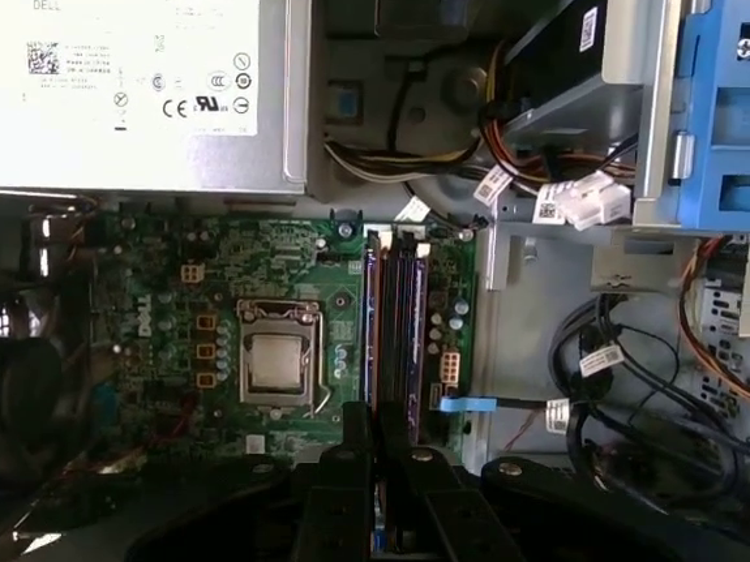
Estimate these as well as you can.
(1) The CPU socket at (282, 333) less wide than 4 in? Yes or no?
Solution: yes
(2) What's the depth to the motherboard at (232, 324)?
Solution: 31.7 cm
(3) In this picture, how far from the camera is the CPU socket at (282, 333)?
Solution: 31.4 cm
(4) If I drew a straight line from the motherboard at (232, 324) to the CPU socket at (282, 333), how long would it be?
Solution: 3.1 cm
